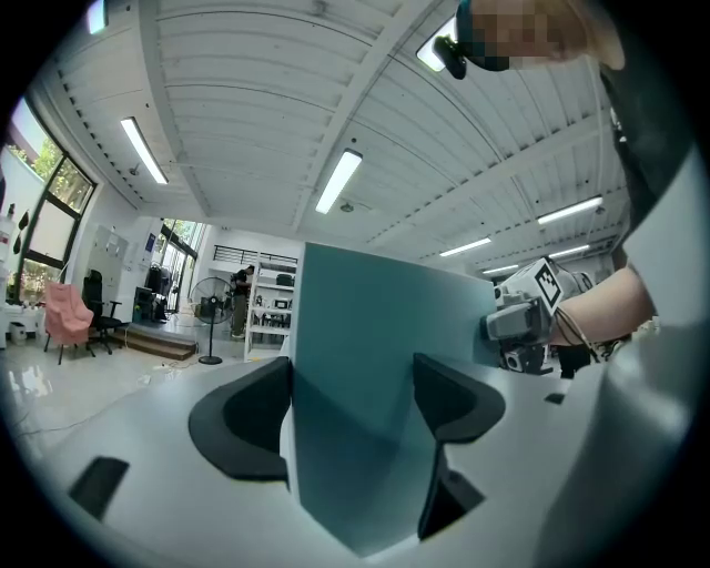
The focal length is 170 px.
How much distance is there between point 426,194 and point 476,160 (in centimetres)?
91.4

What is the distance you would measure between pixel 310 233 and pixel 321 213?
0.780 metres

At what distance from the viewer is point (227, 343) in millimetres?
2880

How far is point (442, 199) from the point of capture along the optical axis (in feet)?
7.718

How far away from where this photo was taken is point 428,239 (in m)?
3.824

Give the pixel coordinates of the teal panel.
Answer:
[365, 377]

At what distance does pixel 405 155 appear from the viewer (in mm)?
1718

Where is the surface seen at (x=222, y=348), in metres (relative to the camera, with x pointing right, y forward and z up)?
(-2.682, 2.802, -1.480)

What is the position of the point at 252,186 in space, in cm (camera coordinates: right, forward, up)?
(-160.9, 227.8, 147.3)

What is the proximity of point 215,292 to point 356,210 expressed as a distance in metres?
2.950

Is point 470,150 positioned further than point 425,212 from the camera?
No

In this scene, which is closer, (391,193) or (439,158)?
(439,158)

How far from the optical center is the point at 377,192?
2449 millimetres

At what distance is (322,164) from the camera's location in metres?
1.735

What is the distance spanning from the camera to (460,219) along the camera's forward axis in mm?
2843

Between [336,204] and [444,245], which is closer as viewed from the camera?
[336,204]

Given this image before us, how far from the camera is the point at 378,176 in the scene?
2119mm

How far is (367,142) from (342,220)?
1.794m
